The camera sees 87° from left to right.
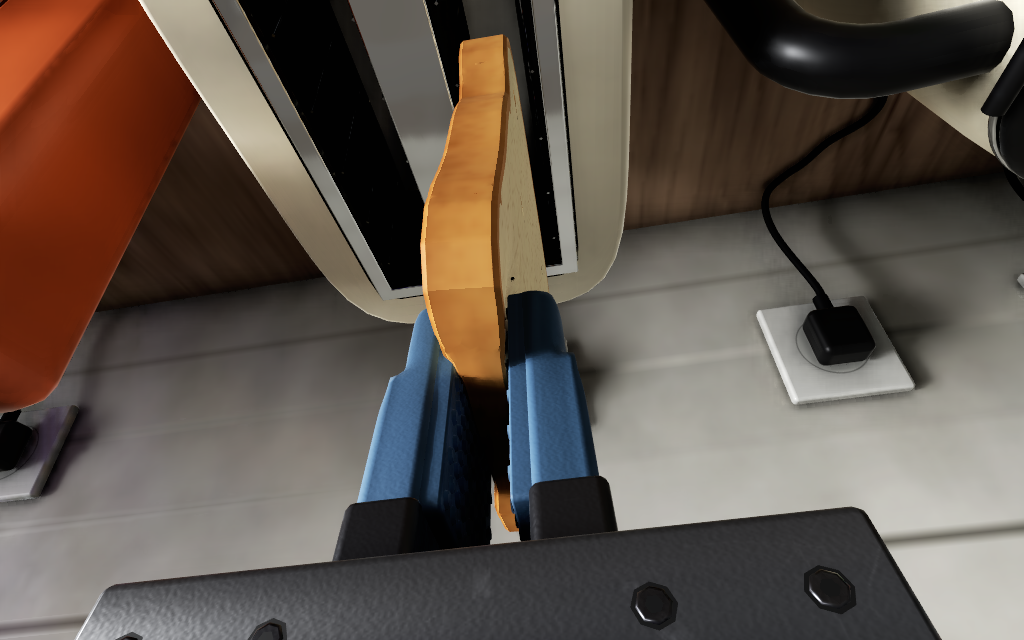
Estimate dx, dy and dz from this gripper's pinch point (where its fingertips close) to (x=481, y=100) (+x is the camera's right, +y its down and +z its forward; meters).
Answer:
(-0.004, -0.062, -0.001)

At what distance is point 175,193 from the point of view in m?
0.454

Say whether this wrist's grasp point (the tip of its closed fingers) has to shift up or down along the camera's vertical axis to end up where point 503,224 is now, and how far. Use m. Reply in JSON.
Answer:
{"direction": "up", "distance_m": 0.028}

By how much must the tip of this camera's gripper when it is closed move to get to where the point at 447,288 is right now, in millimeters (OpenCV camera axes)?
(-8, -15, -42)

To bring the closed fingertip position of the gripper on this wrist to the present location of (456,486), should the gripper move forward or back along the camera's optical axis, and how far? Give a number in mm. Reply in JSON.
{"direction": "back", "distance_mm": 43}

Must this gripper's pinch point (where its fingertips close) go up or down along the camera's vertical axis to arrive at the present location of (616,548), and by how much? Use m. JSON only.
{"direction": "down", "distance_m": 0.017}

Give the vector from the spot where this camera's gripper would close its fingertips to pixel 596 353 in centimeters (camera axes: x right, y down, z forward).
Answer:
(7.3, 1.8, 31.5)

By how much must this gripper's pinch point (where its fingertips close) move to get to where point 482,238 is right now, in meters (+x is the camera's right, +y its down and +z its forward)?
(-0.002, -0.023, -0.042)

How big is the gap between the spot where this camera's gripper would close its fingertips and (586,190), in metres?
0.127

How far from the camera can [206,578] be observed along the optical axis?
0.224 ft

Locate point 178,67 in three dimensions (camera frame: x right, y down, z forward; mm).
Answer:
(-180, -137, 291)

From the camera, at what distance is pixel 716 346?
0.433m

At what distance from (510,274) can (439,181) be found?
0.029 m

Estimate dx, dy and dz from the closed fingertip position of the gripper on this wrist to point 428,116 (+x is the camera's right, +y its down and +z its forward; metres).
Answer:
(-0.028, -0.085, 0.069)

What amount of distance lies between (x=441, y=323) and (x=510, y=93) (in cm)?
7.7

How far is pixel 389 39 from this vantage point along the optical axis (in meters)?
0.177

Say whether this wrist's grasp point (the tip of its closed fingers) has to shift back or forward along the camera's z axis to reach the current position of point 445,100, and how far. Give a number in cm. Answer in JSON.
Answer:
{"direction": "forward", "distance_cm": 6.4}

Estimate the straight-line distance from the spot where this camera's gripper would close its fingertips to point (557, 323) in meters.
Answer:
0.027

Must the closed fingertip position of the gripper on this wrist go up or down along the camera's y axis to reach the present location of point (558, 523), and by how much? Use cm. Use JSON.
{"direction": "down", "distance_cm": 1.8}
